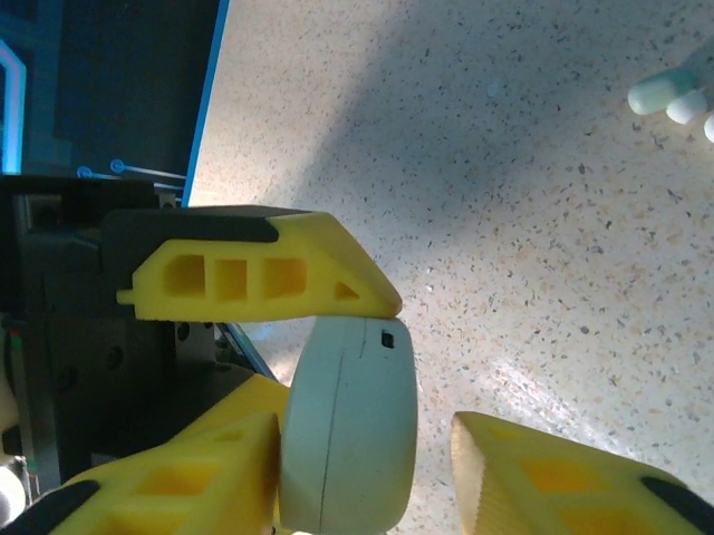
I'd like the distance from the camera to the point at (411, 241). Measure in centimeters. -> That's 28.5 centimeters.
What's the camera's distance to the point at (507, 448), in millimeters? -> Roughly 72 millimeters from the viewpoint.
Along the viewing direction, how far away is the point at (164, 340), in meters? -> 0.144 meters.
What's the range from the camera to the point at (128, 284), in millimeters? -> About 101 millimeters from the camera.
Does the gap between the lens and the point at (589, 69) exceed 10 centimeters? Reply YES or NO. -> YES
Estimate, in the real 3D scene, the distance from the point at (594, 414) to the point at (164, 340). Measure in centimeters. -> They're about 18.1 centimeters apart.
